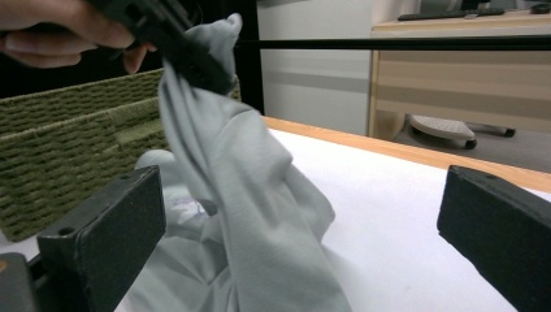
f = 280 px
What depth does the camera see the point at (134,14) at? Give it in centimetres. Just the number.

17.6

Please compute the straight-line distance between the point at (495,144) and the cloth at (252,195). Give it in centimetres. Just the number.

194.0

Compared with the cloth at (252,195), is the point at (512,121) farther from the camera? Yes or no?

Yes.

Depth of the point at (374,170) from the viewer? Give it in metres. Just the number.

0.402

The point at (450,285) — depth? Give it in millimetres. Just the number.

230

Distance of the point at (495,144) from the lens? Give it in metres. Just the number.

1.625

